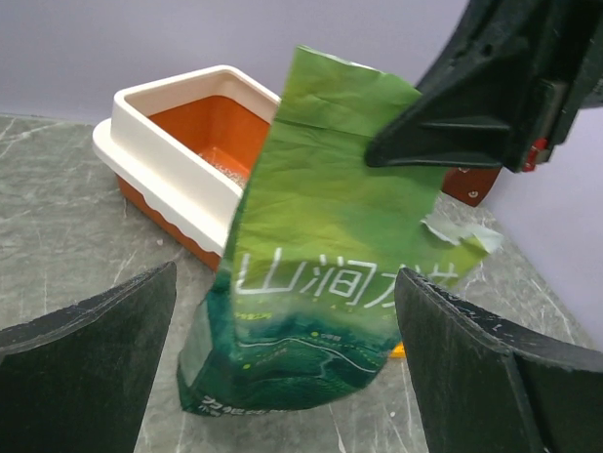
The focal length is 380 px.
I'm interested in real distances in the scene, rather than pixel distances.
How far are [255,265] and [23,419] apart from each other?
0.17m

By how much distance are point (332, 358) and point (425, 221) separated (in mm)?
127

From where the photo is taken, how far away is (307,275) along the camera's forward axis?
0.25 meters

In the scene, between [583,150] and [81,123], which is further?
[583,150]

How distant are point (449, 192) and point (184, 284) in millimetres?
675

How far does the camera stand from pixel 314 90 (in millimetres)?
187

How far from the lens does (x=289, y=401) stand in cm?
31.6

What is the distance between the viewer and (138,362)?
11.4 cm

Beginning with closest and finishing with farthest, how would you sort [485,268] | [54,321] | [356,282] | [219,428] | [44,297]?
[54,321], [356,282], [219,428], [44,297], [485,268]

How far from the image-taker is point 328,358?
0.959 feet

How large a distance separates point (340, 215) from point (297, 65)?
0.09 metres

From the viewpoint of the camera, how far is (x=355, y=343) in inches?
11.33

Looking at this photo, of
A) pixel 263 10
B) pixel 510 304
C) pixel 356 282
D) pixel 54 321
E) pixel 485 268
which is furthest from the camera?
pixel 485 268

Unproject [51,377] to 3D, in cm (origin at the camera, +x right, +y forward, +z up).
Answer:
(-4.9, 7.4, -3.0)

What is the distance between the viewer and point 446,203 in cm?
89.9

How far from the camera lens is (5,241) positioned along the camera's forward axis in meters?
0.47

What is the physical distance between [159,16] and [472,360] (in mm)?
687

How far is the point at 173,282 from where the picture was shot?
0.483 feet

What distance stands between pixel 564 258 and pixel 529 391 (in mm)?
932

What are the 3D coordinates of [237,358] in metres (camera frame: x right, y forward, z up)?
(-0.045, 0.265, -0.092)

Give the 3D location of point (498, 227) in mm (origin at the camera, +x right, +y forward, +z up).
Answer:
(470, 909, -4)

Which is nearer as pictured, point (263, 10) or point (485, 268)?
point (263, 10)

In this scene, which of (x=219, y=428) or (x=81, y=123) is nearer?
(x=219, y=428)
